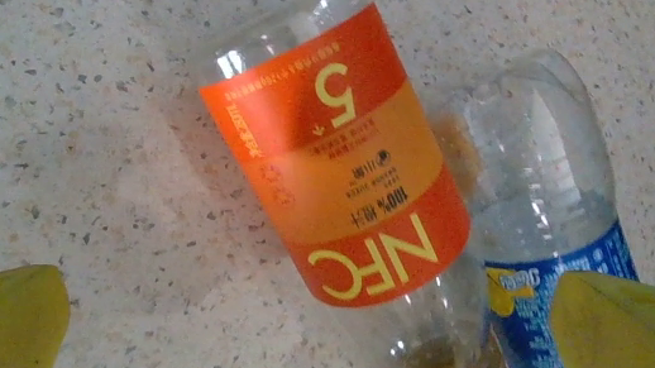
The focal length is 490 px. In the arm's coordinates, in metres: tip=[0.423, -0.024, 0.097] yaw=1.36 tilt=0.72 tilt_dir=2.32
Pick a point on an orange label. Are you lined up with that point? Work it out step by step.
Orange label: pixel (324, 127)
Where the gripper would land if it went straight down: (199, 234)
Offset right in the image ≈ 0.016 m
Offset up in the image ≈ 0.033 m
Image right, in the arm's axes = (cos(yaw), sin(yaw)) = (cos(1.36), sin(1.36)) = (0.209, 0.978)
Image up, in the arm's axes = (-sin(yaw), cos(yaw)) = (-0.978, 0.209)
Move = offset right * image right + offset up * image up = 0.016 * (0.209, 0.978) + 0.033 * (-0.978, 0.209) = (-0.029, 0.023) m
New position = tip + move = (0.423, -0.024) + (-0.029, 0.023) = (0.394, -0.001) m
Distance to move = sqrt((-0.029)^2 + 0.023^2) = 0.037 m
Lined up (within 0.02 m)? 0.037 >= 0.02, so no
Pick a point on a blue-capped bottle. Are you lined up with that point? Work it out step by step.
Blue-capped bottle: pixel (521, 139)
Where the gripper would land if it went straight down: (199, 234)
Offset right in the image ≈ 0.093 m
Offset up in the image ≈ 0.032 m
Image right, in the arm's axes = (cos(yaw), sin(yaw)) = (cos(1.36), sin(1.36)) = (0.209, 0.978)
Image up, in the arm's axes = (-sin(yaw), cos(yaw)) = (-0.978, 0.209)
Move = offset right * image right + offset up * image up = 0.093 * (0.209, 0.978) + 0.032 * (-0.978, 0.209) = (-0.012, 0.098) m
New position = tip + move = (0.423, -0.024) + (-0.012, 0.098) = (0.411, 0.074) m
Distance to move = sqrt((-0.012)^2 + 0.098^2) = 0.099 m
Lined up (within 0.02 m)? 0.099 >= 0.02, so no
